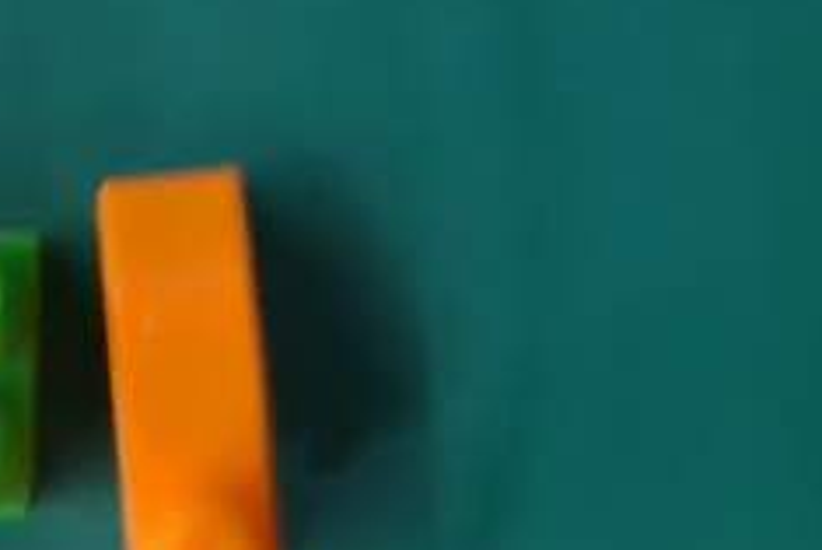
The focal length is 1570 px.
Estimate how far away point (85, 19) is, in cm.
36.8
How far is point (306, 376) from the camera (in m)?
0.37
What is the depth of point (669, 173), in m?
0.37
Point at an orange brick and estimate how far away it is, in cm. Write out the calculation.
Location: (169, 218)
Edge pixels: (117, 409), (267, 396)
Size in the image = sqrt((267 - 117)^2 + (409 - 396)^2) = 151 px
Real size ≈ 3.2 cm
Depth = focal length * real size / size in the image = 1570 * 3.2 / 151 = 33.3 cm
